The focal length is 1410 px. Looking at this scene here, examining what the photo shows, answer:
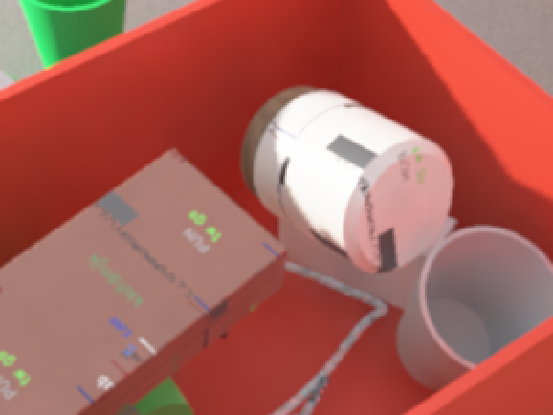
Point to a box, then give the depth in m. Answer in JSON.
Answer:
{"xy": [96, 314], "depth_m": 0.711}

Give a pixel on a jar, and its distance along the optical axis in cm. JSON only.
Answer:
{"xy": [347, 176], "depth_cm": 76.0}

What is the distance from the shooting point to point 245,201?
3.113 feet

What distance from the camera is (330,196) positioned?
76.6 cm

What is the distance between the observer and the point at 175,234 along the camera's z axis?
742mm

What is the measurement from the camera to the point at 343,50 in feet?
3.047

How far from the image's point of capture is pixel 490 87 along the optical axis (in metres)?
0.809

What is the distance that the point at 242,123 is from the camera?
36.00 inches

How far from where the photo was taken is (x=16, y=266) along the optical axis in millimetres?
723
